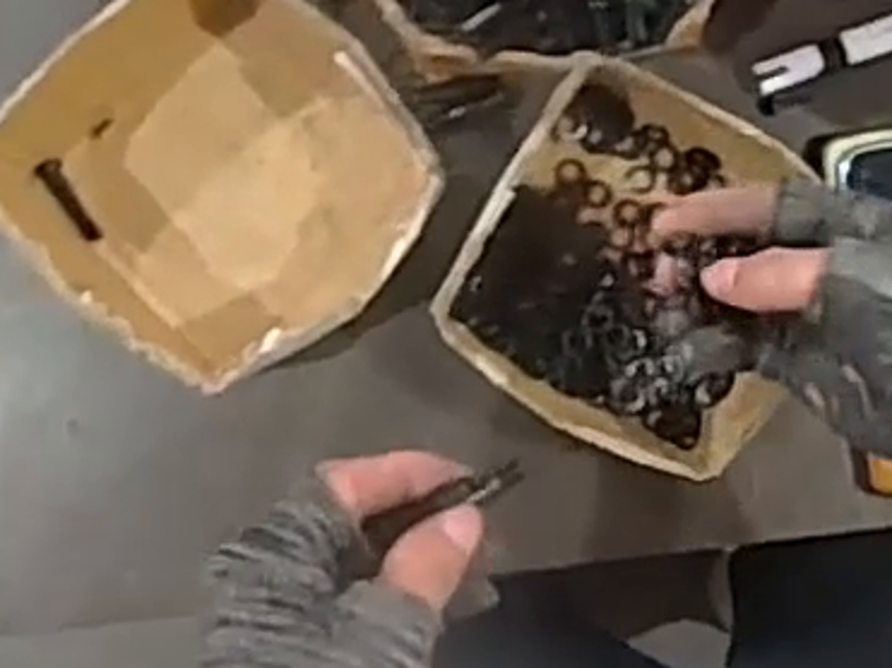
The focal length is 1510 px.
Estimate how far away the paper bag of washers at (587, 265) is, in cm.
64.3
